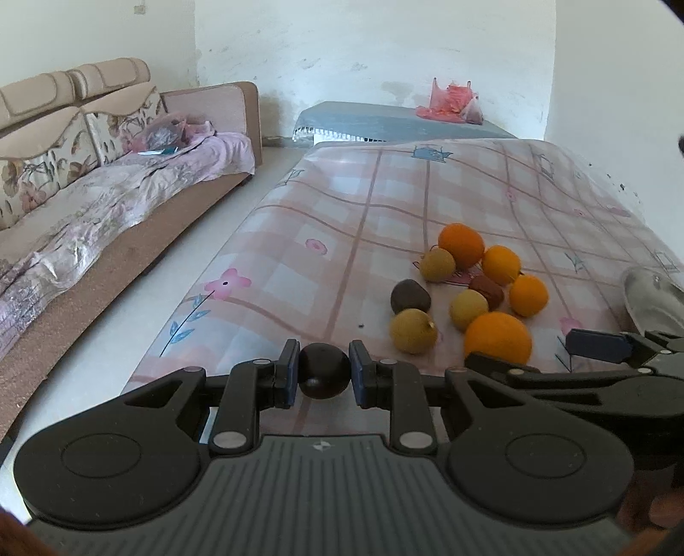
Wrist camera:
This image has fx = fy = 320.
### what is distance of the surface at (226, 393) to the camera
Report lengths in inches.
3.1 in

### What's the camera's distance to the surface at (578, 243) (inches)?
11.5 in

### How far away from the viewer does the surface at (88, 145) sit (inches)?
42.4 in

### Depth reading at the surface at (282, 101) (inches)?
88.6 in

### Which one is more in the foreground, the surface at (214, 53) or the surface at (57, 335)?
the surface at (57, 335)

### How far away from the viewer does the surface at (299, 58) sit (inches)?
79.4 in

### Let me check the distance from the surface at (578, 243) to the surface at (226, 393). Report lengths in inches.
15.8 in

